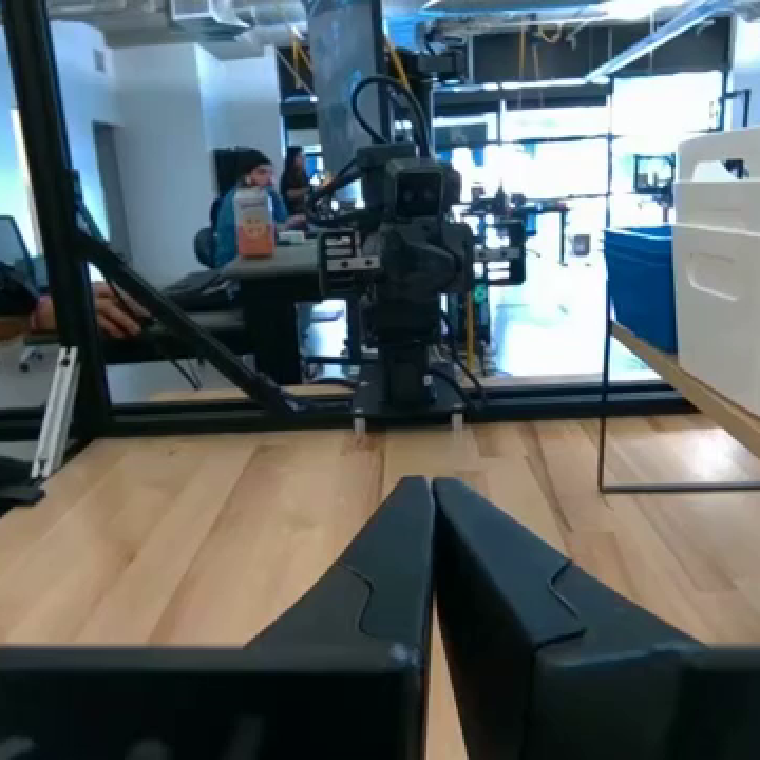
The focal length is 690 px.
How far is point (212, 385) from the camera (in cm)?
99.7
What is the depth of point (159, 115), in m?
4.522
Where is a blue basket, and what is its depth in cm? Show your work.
Pixel: (638, 250)
Endpoints: (637, 229), (642, 339)
Span in the image = sqrt((642 - 637)**2 + (339 - 229)**2) = 110 px
True span ~ 7.4 cm
Depth = focal length * true span / span in the image = 690 * 7.4 / 110 = 46.4 cm
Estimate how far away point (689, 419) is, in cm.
74.0
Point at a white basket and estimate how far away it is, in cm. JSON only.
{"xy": [754, 351], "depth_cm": 30.0}
